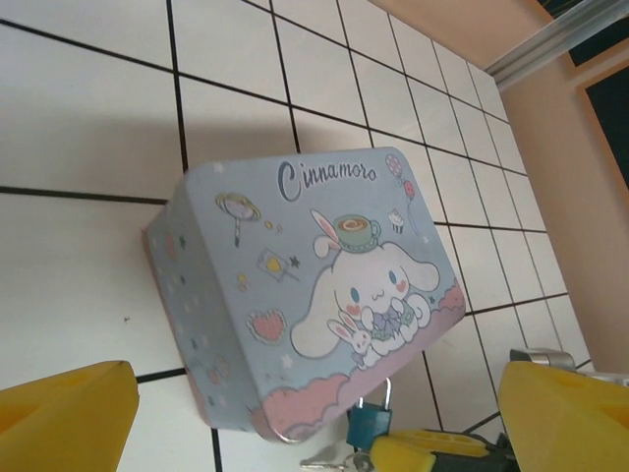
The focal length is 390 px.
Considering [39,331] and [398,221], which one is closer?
[39,331]

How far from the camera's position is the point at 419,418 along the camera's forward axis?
12.39 inches

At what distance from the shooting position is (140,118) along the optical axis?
9.62 inches

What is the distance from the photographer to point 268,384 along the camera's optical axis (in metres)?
0.159

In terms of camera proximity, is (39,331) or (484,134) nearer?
(39,331)

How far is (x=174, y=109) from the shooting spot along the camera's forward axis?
0.861 ft

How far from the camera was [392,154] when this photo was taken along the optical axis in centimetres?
27.4

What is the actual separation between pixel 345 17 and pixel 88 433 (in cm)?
47.5

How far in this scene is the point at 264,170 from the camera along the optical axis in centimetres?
19.5

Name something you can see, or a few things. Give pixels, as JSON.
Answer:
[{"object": "key", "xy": [325, 465]}]

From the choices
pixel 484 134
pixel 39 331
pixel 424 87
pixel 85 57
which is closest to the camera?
pixel 39 331

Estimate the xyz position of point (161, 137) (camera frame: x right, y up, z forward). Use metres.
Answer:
(-0.097, 0.065, 0.250)

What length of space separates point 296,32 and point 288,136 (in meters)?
0.125

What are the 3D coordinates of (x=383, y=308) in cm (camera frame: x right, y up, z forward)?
(4.0, -3.9, 21.6)

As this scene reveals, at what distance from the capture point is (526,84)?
703 millimetres

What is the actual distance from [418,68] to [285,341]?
1.530ft

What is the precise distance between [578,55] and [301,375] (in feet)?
2.464

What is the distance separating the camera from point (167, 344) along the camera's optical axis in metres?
0.213
